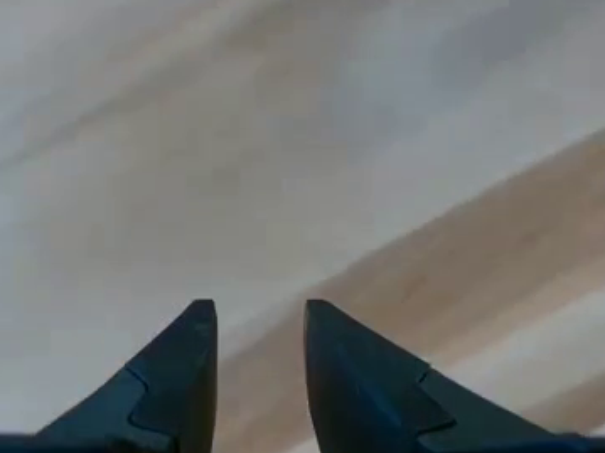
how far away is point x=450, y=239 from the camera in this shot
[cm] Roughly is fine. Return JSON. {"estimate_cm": 16}
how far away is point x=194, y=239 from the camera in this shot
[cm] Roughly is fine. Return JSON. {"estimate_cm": 15}
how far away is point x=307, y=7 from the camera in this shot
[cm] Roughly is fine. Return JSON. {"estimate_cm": 14}
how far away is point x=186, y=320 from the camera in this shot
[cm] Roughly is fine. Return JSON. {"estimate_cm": 9}
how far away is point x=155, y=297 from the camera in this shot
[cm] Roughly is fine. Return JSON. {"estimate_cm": 15}
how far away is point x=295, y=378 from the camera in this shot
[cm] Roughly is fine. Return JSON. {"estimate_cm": 16}
